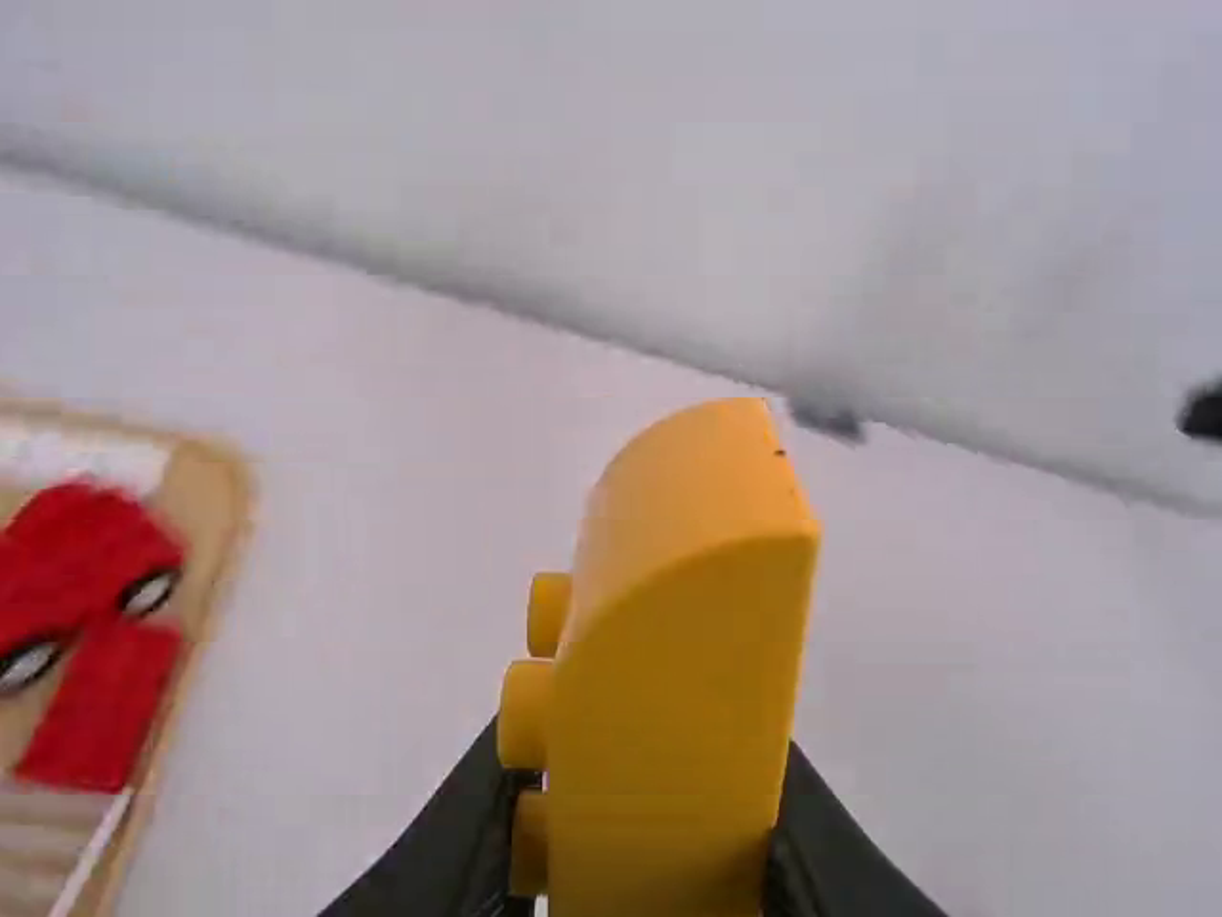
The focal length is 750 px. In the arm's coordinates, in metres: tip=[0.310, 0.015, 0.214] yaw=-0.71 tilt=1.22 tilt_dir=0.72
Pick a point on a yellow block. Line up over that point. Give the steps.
Yellow block: at (678, 690)
Spot straight below the gripper: (631, 736)
Error right in the image: about -0.006 m (as if seen from straight overhead; perspective puts the point's pixel right of the landing spot)
Error up in the image: about -0.008 m (as if seen from straight overhead; perspective puts the point's pixel above the landing spot)
Image right, in the arm's axes = (cos(yaw), sin(yaw)) = (cos(-0.71), sin(-0.71)) = (0.758, -0.652)
Image up, in the arm's axes = (-sin(yaw), cos(yaw)) = (0.652, 0.758)
Move = error right * image right + error up * image up = -0.006 * (0.758, -0.652) + (-0.008) * (0.652, 0.758) = (-0.010, -0.002) m
Target = tip + move = (0.310, 0.015) + (-0.010, -0.002) = (0.300, 0.013) m
Length of the move = sqrt((-0.010)^2 + (-0.002)^2) = 0.010 m
Lined up before moving (within 0.02 m)? 0.010 < 0.02, so yes
